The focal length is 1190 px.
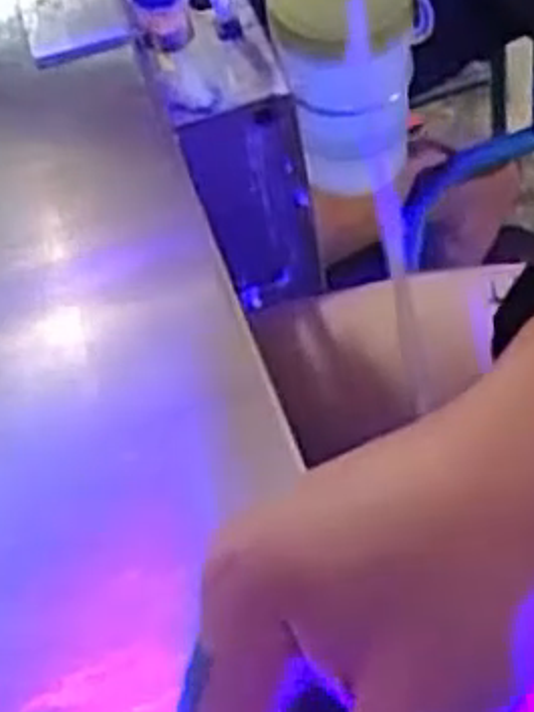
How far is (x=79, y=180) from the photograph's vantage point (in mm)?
727

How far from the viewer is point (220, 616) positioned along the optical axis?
265 mm

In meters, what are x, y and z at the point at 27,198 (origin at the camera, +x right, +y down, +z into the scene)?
(-0.145, -0.097, 0.732)

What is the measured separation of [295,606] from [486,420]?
59 mm

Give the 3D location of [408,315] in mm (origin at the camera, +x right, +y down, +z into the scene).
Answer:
(66, -19, 553)

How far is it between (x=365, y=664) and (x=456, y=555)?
3.0 centimetres

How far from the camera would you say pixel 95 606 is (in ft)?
1.684

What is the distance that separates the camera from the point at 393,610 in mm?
263

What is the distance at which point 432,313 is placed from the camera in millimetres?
552

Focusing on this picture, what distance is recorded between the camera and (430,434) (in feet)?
0.912

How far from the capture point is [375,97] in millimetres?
618

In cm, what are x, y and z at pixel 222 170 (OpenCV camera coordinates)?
(-2.3, -9.7, 61.8)

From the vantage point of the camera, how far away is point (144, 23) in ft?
1.749

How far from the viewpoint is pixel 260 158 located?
617 millimetres
